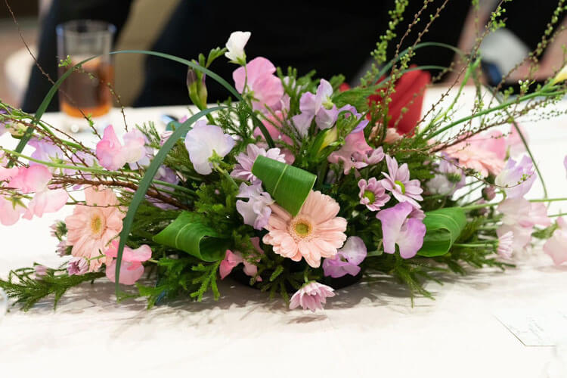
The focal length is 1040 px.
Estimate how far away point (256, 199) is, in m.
0.93
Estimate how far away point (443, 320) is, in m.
0.97
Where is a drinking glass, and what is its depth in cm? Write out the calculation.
Pixel: (91, 72)
Endpoints: (85, 20), (86, 114)
Apparent size = sqrt((86 - 85)^2 + (114 - 20)^2) = 94 px
Real size: about 13.8 cm
Depth = focal length * real size / apparent size = 1040 * 13.8 / 94 = 152.7 cm
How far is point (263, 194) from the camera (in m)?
0.93
